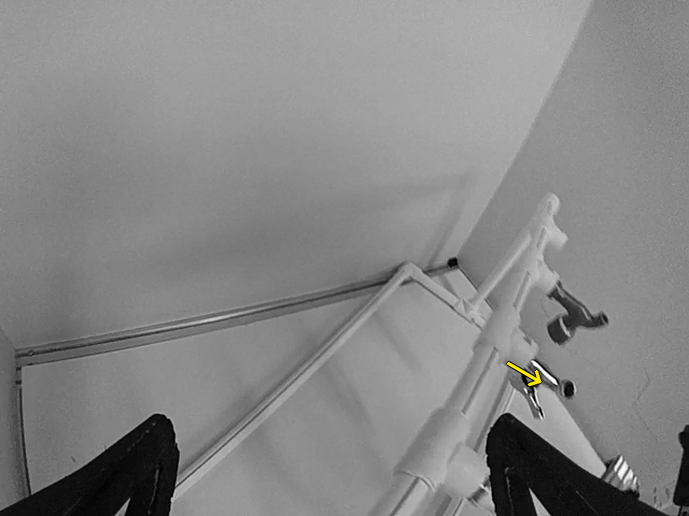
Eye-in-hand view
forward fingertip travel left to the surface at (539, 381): 173 millimetres.
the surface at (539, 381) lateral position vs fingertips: Right: 211 millimetres.
